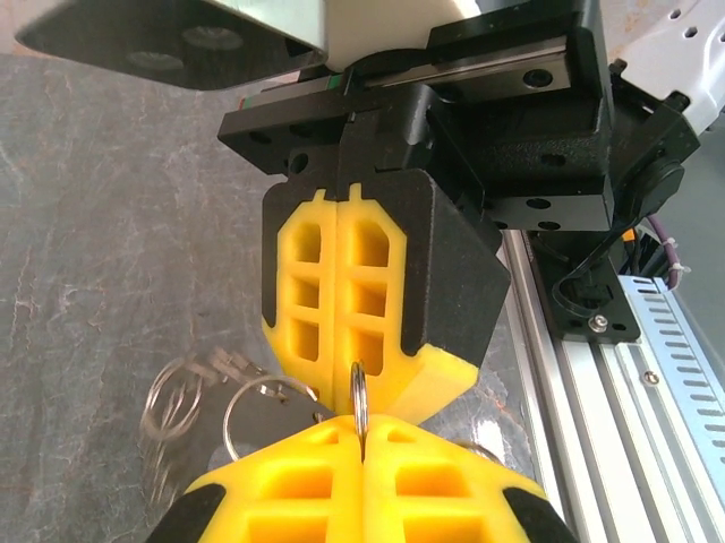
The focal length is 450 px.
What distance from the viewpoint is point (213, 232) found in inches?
15.02

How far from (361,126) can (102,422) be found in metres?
0.261

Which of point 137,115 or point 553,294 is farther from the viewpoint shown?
point 137,115

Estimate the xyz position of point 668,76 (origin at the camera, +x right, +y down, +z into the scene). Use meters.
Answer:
(0.192, -0.121, 0.272)

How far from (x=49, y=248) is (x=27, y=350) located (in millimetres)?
96

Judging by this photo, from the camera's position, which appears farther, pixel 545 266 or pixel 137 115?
pixel 137 115

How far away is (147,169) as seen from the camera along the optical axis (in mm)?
428

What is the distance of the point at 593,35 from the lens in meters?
0.084

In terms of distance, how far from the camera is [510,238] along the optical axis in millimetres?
407

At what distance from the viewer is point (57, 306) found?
32.0 cm

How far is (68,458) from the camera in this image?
255 millimetres

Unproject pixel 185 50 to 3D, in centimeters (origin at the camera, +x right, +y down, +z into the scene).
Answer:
(-3.7, -4.8, 9.5)

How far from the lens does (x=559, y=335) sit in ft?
1.106

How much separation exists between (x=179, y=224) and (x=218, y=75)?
0.986 feet

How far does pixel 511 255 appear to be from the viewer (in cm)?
39.4

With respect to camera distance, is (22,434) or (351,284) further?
(22,434)

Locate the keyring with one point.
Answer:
(360, 396)

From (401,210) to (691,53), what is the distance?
281 millimetres
